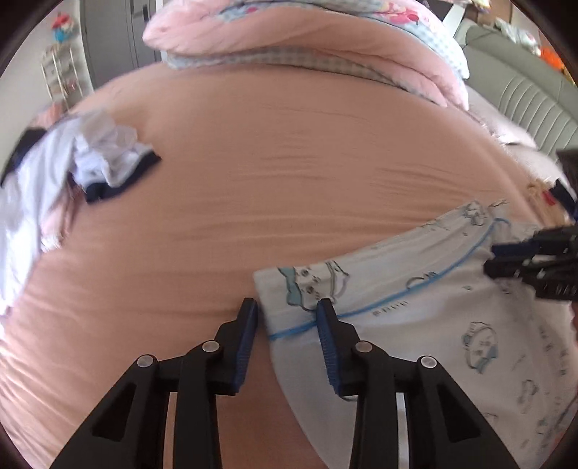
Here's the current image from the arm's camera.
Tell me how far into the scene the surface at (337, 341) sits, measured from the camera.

The surface at (337, 341) appears at a camera distance of 84 millimeters.

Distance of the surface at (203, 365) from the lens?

The range from the camera to the surface at (203, 365) is 66 millimeters.

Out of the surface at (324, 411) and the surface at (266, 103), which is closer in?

Between the surface at (324, 411) and the surface at (266, 103), the lens is nearest to the surface at (324, 411).

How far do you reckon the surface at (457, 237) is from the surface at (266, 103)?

The direct distance between the surface at (457, 237) and the surface at (266, 103) works out to 314 millimeters.

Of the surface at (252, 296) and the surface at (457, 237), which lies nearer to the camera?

Between the surface at (252, 296) and the surface at (457, 237), the lens is nearest to the surface at (252, 296).

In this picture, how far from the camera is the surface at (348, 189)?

From the viewpoint of this photo, the surface at (348, 189) is 190 millimeters away.

